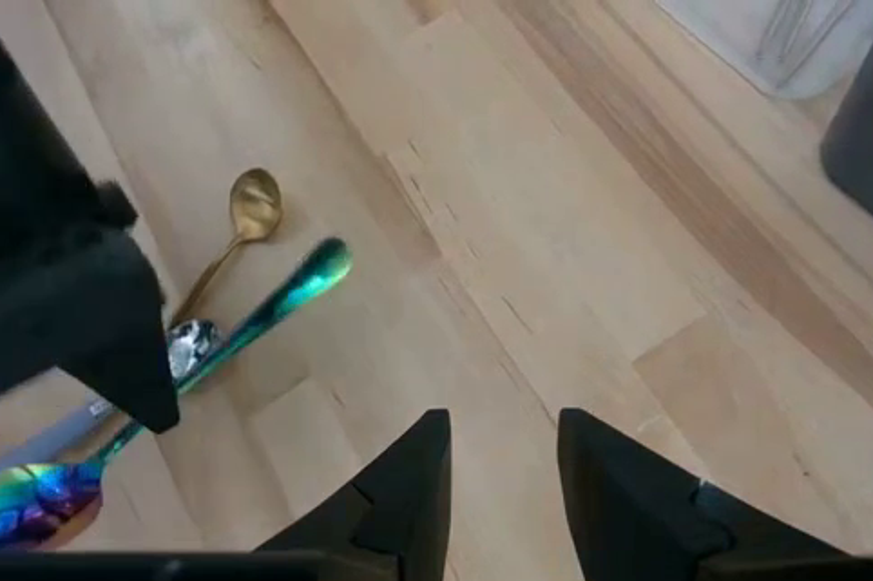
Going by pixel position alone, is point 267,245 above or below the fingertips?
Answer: above
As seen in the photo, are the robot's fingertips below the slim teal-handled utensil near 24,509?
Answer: no
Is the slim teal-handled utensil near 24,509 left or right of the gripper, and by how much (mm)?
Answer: left: 234 mm
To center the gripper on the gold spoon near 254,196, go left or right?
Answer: left
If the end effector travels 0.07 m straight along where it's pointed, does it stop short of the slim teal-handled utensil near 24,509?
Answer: yes
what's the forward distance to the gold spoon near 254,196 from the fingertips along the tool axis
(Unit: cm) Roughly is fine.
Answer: 24 cm
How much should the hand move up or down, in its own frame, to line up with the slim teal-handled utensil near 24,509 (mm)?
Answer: down: 136 mm
